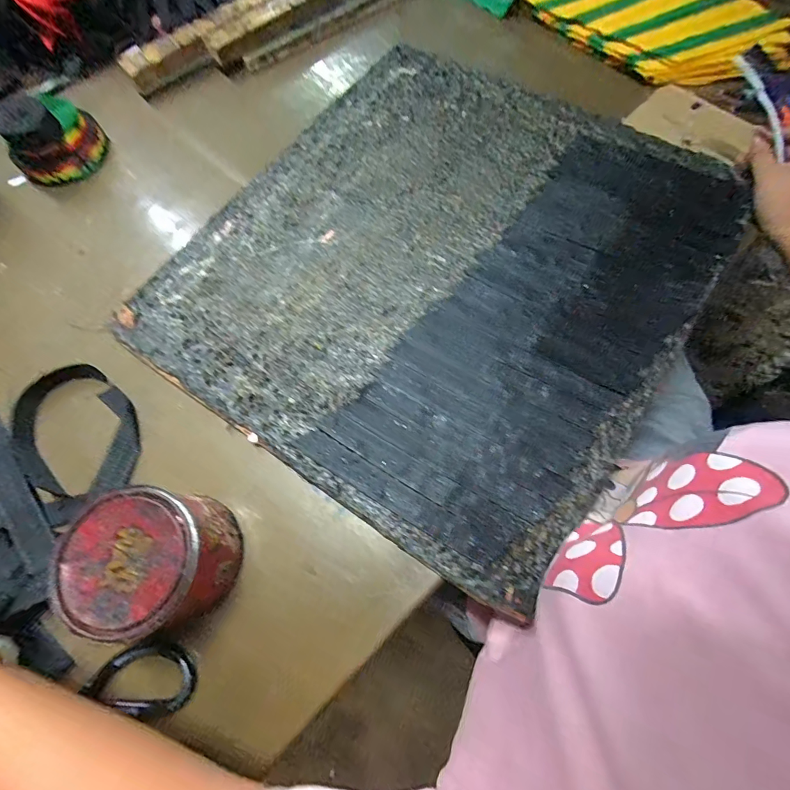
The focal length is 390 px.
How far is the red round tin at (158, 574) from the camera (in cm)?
31.7
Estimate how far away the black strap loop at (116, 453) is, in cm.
39.7
